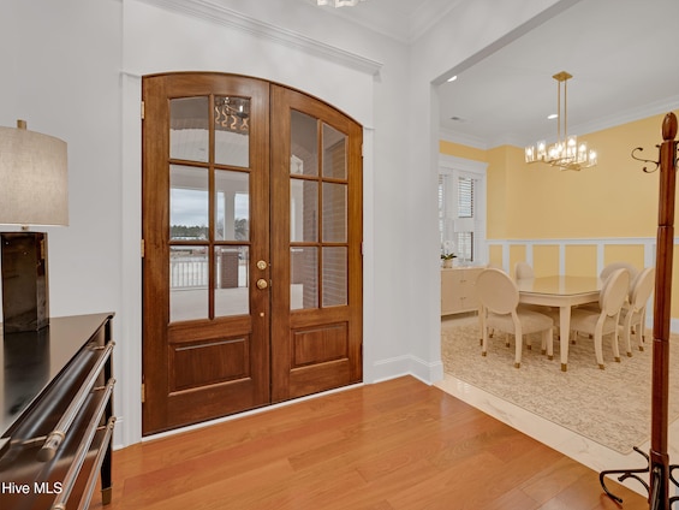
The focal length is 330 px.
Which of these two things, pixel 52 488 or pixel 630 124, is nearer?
pixel 52 488

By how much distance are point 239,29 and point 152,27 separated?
1.81 ft

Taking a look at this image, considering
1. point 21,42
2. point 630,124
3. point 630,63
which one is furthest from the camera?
point 630,124

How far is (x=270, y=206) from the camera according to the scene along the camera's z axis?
2388mm

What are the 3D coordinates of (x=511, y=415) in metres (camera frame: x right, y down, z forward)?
(1.19, 1.11, 2.31)

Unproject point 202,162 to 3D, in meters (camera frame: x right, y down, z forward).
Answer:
(-0.90, -0.60, 2.18)

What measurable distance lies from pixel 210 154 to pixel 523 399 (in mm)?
2877

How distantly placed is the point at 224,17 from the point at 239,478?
2.79 meters

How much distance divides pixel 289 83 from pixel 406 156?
1.20 metres

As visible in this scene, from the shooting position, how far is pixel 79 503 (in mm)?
1040

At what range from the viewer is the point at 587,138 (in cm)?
545

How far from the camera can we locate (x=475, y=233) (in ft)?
20.9

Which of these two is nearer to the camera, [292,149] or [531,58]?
[292,149]

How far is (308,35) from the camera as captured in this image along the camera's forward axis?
2.55 m

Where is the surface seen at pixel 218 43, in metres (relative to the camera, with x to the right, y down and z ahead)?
(-0.81, -1.41, 2.23)

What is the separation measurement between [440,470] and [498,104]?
469 centimetres

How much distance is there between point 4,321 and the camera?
3.92ft

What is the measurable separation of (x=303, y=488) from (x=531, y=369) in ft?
8.18

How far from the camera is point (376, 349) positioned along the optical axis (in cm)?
287

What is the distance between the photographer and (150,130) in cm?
203

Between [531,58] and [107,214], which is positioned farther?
[531,58]

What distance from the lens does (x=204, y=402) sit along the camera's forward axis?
2180mm

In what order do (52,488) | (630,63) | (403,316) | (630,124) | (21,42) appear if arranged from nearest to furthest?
1. (52,488)
2. (21,42)
3. (403,316)
4. (630,63)
5. (630,124)
